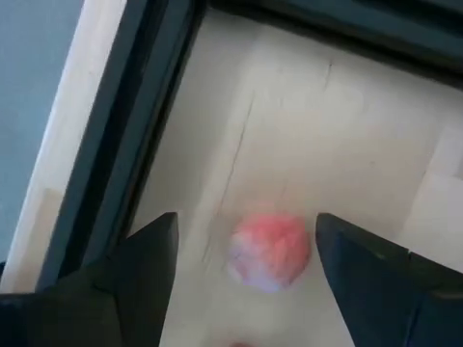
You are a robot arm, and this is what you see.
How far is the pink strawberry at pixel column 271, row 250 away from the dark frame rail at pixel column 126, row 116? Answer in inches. 3 inches
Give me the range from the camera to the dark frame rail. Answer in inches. 4 inches
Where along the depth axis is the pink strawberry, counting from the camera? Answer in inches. 4 inches
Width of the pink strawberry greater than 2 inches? no
